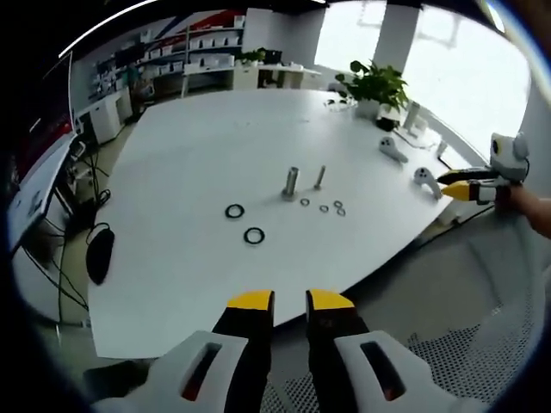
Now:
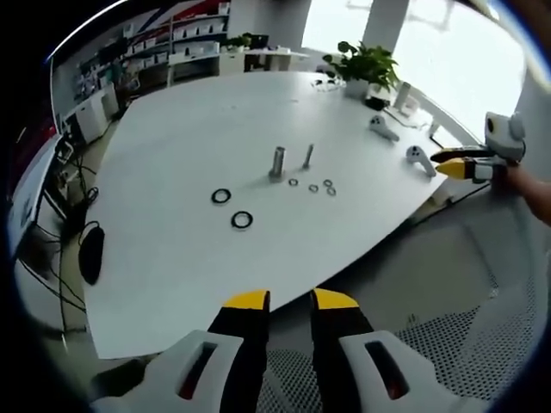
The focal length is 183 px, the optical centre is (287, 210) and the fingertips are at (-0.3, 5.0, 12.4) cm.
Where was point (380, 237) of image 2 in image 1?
[387, 258]
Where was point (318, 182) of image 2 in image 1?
[328, 203]
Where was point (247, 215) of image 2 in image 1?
[259, 231]
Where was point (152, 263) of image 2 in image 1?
[161, 270]
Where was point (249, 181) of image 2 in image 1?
[262, 199]
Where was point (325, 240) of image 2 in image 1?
[334, 259]
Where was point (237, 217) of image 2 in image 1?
[249, 233]
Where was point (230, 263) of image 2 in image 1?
[240, 277]
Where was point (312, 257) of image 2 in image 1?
[321, 275]
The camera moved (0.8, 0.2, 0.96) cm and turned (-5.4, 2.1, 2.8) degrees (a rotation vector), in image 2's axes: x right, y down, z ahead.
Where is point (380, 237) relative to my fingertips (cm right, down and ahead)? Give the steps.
In image 1: (387, 258)
Lens distortion: too large to triangulate
Depth ≈ 29.8 cm
Right of the camera ≈ 17.0 cm
Down from the camera ≈ 5.0 cm
From the fingertips = (right, down, depth) - fingertips = (17.0, 5.0, 29.8) - (-0.3, 5.0, 12.4) = (17.3, 0.0, 17.4) cm
Between the fingers? no
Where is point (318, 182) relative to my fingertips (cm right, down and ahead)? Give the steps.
In image 1: (328, 203)
Lens distortion: small
With the camera's turn undone = (328, 203) rotated by (5.4, -2.1, -2.8) degrees = (321, 184)
Disparity in x = 321 - 318 = 3 px, too small to triangulate
Depth ≈ 35.8 cm
Right of the camera = (x - centre x) × depth / focal length = (318 - 287) × 35.8 / 183 = 6.1 cm
Down from the camera = (y - centre y) × depth / focal length = (182 - 210) × 35.8 / 183 = -5.5 cm
From the fingertips = (right, down, depth) - fingertips = (6.1, -5.5, 35.8) - (-0.3, 5.0, 12.4) = (6.4, -10.5, 23.4) cm
Between the fingers? no
